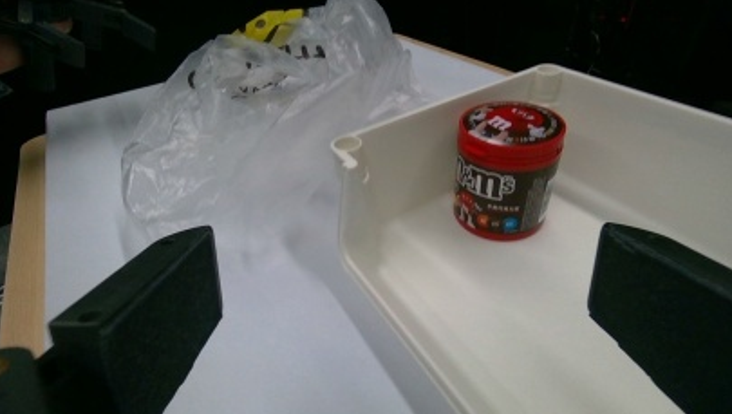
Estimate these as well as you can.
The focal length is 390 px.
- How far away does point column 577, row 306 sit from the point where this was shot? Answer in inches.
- 9.0 in
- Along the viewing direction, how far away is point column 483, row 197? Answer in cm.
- 25.3 cm
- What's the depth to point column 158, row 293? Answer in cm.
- 6.7 cm
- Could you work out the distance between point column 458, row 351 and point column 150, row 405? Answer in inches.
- 7.0 in
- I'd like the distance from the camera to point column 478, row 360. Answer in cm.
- 20.8 cm
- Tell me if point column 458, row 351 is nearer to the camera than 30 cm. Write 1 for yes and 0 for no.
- 1
